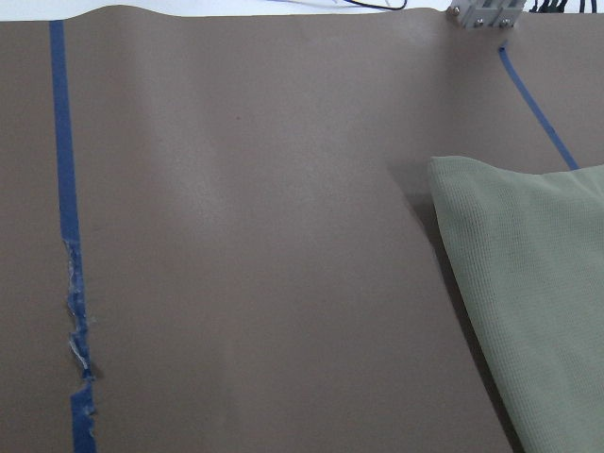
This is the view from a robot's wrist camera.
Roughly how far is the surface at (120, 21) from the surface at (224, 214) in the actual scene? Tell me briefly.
19.9 cm or so.
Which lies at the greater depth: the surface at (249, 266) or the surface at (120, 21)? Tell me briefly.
The surface at (120, 21) is the more distant one.
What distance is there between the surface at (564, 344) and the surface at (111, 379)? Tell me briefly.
Estimated: 28.1 cm.
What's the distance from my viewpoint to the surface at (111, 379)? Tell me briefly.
About 23.1 cm.
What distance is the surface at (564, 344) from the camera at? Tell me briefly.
29.1 cm.
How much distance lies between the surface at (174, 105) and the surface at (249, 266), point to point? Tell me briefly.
Best guess: 14.1 cm.
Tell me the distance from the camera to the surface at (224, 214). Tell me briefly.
Estimated at 29.1 cm.
